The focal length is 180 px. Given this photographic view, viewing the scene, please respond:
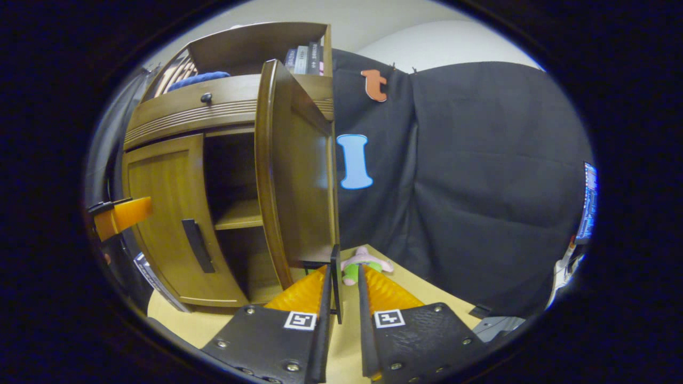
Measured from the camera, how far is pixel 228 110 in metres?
0.23

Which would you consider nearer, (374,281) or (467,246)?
(374,281)

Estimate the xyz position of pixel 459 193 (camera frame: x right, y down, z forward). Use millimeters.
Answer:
(603, -15, 735)

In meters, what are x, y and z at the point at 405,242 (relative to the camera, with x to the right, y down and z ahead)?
(0.432, 0.364, 1.080)

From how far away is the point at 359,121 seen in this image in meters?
0.83

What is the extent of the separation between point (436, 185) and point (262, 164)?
3.130 ft

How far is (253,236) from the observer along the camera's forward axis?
61.0 centimetres

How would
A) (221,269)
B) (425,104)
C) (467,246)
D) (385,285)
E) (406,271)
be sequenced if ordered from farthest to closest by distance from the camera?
1. (425,104)
2. (467,246)
3. (406,271)
4. (221,269)
5. (385,285)

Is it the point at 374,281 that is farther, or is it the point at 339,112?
the point at 339,112

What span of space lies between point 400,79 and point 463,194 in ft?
3.21

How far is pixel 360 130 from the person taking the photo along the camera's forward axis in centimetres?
83.6

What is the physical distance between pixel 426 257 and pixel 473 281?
397 millimetres

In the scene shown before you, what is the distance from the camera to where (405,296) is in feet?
0.27

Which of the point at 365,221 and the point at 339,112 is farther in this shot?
the point at 365,221

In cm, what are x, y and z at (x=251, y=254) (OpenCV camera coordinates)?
(-38.0, 27.2, 59.8)

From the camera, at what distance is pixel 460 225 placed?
72.9cm

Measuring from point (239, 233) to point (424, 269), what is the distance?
43.75 inches

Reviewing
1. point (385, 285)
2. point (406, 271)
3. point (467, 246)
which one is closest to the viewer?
point (385, 285)

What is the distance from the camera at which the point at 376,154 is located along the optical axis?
2.878 ft

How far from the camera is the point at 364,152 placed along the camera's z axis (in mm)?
852

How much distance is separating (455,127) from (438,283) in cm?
105.2

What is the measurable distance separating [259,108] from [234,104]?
9.52 inches

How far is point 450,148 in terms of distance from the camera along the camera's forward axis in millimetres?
758
